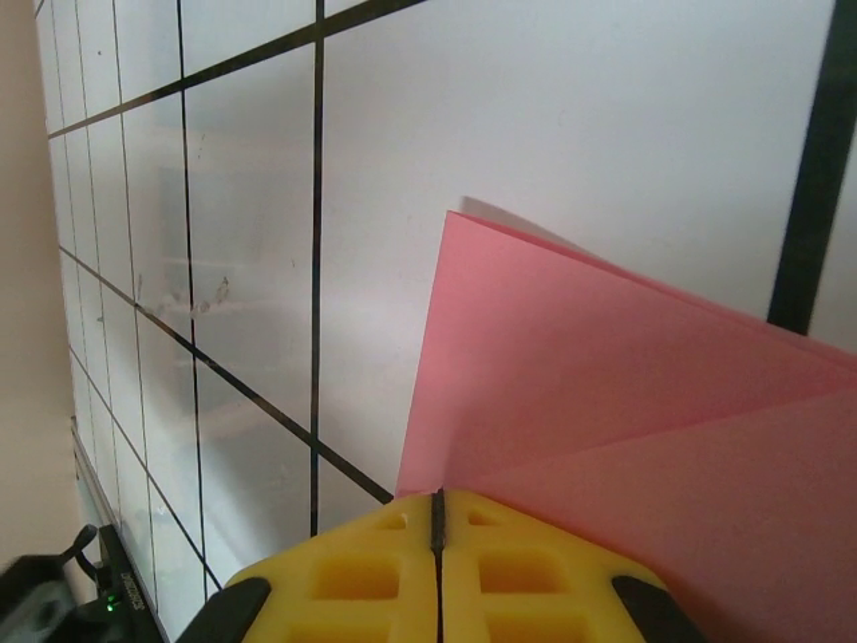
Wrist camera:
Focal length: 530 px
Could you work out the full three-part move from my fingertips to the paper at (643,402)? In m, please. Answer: right 0.025, up 0.034, back 0.012
